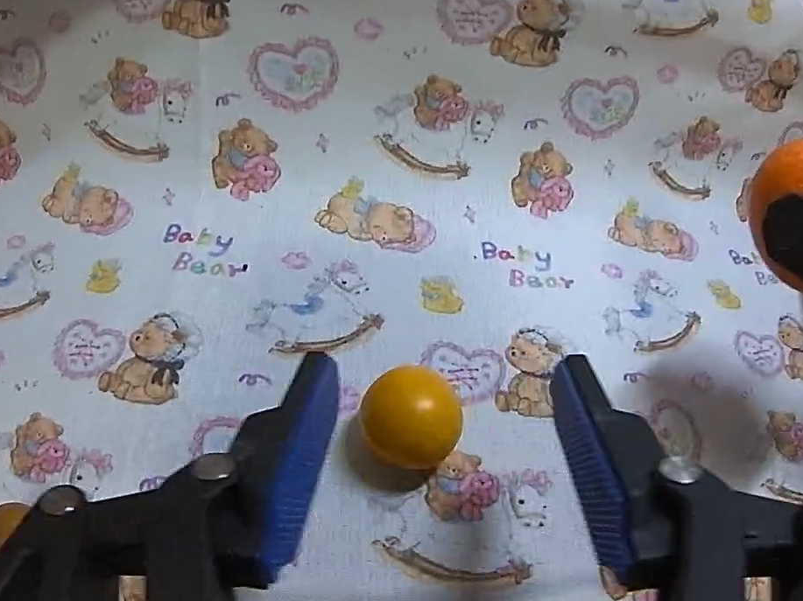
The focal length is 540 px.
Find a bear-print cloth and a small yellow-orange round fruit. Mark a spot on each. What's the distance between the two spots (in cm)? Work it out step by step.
Bear-print cloth: at (454, 117), depth ≈ 22.6 cm
Small yellow-orange round fruit: at (411, 414), depth ≈ 13.4 cm
Difference in the image plane ≈ 9.6 cm
Depth difference = 22.6 - 13.4 = 9.2 cm
Total distance = √(difference in the image plane² + depth difference²) = √(9.6² + 9.2²) = 13.3 cm
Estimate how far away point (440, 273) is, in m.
0.211
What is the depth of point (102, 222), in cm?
19.9
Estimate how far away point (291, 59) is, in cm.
20.0
